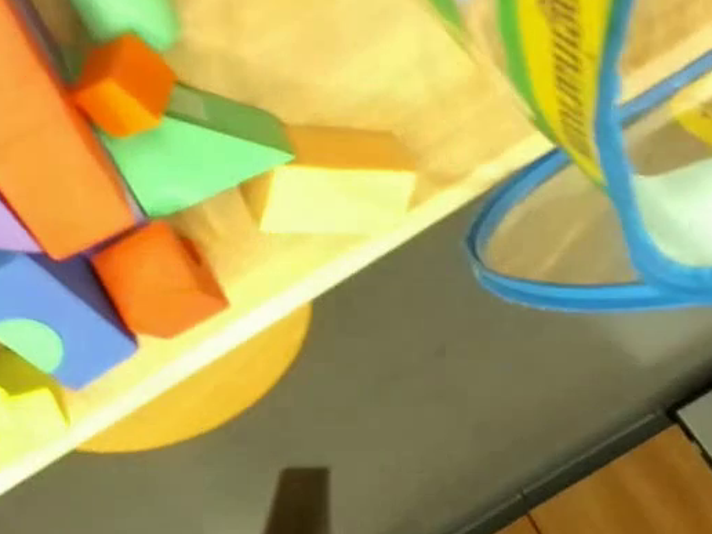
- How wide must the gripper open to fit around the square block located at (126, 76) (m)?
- 0.035 m
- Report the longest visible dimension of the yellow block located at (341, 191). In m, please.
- 0.080 m
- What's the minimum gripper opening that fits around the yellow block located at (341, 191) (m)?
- 0.050 m
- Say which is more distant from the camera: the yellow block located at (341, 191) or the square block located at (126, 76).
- The yellow block
